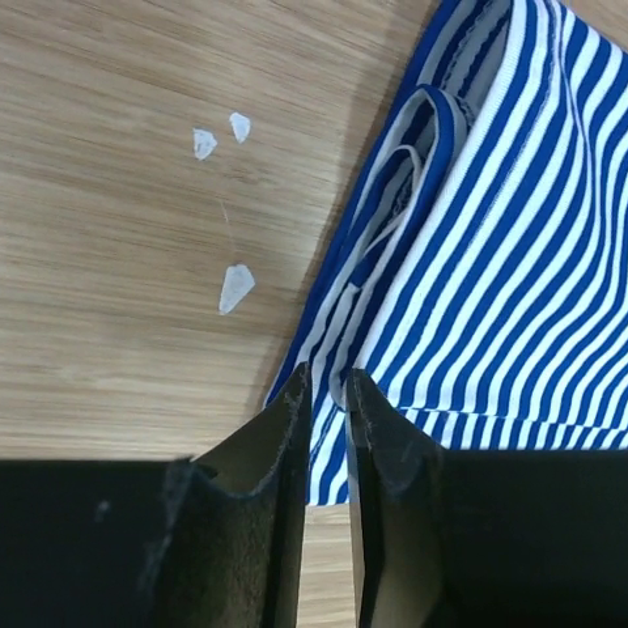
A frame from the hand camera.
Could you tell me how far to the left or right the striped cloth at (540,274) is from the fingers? right 7.2 centimetres
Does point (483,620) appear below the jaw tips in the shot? yes
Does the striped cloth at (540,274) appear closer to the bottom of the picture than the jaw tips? no
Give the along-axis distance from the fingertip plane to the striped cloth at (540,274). 4.2 centimetres
